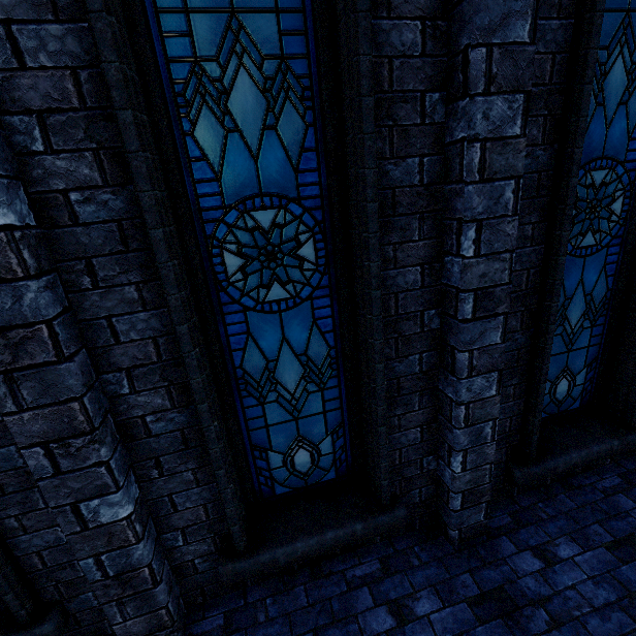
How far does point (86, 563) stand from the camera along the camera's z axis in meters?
2.28

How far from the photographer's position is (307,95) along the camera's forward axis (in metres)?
2.22

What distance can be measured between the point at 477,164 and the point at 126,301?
2404 mm

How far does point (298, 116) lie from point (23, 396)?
2408 millimetres

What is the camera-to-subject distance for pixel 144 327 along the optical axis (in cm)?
217

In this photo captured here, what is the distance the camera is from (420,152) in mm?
2287

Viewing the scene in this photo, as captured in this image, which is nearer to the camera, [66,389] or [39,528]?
[66,389]

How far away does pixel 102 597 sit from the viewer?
2.40 m

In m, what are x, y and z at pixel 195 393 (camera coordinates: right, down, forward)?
(-0.85, 0.53, 2.27)

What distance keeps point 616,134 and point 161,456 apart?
4643 mm

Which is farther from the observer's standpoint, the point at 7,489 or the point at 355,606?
the point at 355,606

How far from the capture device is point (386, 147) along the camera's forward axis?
2218mm

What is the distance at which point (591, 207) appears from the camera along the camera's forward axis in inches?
122

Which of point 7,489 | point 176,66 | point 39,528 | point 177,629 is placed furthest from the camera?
point 177,629

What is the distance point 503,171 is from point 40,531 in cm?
415

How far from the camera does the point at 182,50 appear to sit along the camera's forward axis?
1.98 metres

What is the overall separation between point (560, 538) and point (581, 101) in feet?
12.6

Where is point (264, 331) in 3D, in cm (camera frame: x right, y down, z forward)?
(-43, 11, 264)

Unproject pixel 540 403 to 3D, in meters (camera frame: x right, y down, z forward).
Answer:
(2.15, 0.82, 3.20)

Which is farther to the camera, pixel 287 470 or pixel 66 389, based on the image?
pixel 287 470

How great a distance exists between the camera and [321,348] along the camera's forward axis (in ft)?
9.24

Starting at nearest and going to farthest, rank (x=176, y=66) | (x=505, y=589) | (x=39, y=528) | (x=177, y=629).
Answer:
(x=176, y=66), (x=39, y=528), (x=177, y=629), (x=505, y=589)

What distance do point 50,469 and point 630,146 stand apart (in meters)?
5.18
